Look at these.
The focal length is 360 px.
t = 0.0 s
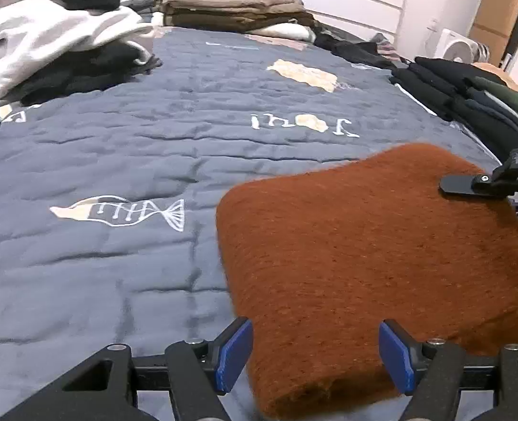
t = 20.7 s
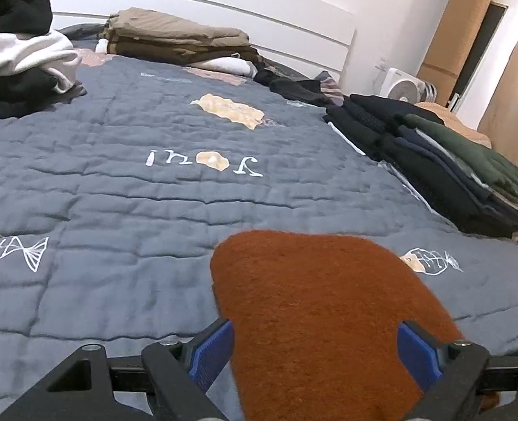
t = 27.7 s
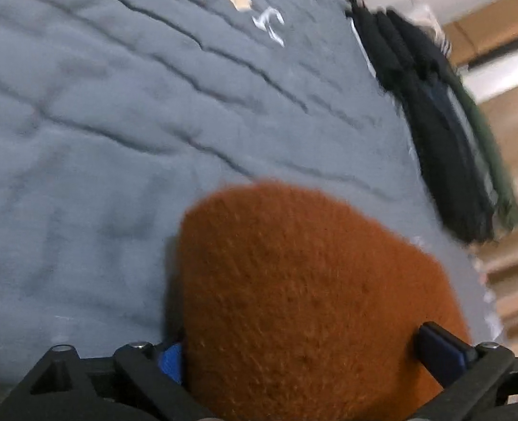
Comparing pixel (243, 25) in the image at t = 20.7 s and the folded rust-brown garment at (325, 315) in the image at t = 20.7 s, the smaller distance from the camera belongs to the folded rust-brown garment at (325, 315) in the image at t = 20.7 s.
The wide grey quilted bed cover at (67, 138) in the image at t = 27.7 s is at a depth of 13.1cm.
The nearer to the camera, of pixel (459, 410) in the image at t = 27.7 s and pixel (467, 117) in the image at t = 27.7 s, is pixel (459, 410) in the image at t = 27.7 s.
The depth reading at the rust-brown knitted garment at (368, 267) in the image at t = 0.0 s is 21.9cm.
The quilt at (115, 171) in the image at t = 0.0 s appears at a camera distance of 37.7cm.
